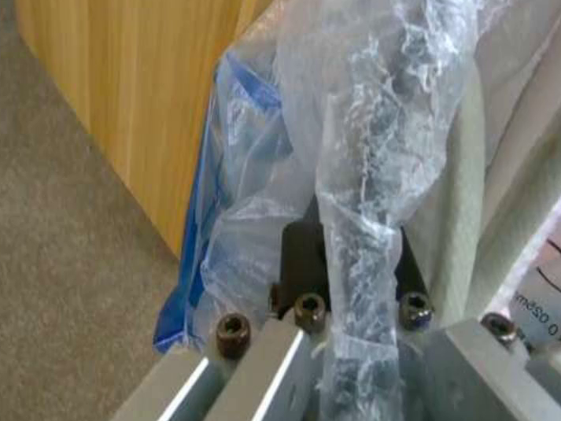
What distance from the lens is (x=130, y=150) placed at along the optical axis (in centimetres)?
49.0

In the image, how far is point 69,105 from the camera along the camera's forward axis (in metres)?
0.573

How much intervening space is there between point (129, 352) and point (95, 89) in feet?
0.842

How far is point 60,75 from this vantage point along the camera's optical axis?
0.559 metres

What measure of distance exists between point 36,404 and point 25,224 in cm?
16.6

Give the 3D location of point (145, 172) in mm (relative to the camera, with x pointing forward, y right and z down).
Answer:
(482, -164, -35)

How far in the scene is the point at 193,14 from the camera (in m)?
0.344

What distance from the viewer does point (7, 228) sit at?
0.449 meters

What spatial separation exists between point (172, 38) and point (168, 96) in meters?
0.047

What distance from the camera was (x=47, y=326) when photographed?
409 millimetres

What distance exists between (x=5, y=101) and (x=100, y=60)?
0.171 m

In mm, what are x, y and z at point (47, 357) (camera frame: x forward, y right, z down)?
(394, -233, 111)

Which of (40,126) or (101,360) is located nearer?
(101,360)

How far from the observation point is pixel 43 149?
522 millimetres

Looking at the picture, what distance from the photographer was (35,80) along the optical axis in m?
0.580

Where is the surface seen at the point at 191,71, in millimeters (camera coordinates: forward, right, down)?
(360, -81, -96)

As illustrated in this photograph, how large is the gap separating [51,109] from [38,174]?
9.8 cm

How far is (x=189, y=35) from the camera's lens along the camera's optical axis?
1.157ft

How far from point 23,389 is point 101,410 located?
70 mm

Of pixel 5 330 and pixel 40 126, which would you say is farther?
pixel 40 126
